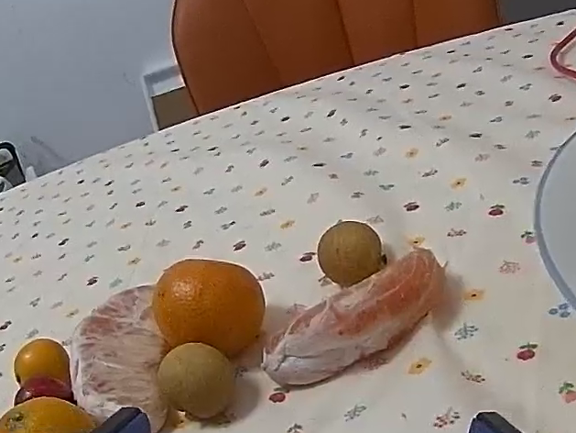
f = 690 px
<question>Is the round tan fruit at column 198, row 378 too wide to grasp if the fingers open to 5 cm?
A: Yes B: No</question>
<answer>B</answer>
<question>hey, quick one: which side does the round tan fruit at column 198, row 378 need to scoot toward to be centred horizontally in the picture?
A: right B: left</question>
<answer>A</answer>
